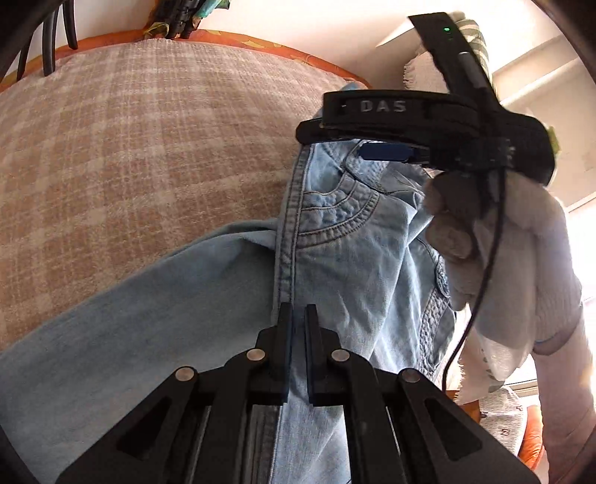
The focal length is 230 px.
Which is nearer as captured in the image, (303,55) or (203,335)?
(203,335)

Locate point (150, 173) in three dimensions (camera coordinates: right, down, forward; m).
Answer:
(-0.093, -0.047, 0.118)

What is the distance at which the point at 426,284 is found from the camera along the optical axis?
0.787 ft

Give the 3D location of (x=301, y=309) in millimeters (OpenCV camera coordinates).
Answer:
(2, 34, 124)

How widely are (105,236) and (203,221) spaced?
0.061 metres

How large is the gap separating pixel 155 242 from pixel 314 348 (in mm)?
98

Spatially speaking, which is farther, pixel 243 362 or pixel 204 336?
pixel 204 336

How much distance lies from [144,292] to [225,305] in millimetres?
44

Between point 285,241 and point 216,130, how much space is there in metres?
0.110

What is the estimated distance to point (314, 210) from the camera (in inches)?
5.88

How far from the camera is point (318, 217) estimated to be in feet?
0.487

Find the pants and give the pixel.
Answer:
(335, 238)

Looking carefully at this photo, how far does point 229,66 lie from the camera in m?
0.202

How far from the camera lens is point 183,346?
0.318 feet

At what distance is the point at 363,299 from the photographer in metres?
0.139

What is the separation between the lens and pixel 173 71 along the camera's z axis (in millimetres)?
153

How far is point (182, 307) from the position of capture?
0.104 metres

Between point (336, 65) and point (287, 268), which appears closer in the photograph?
point (287, 268)
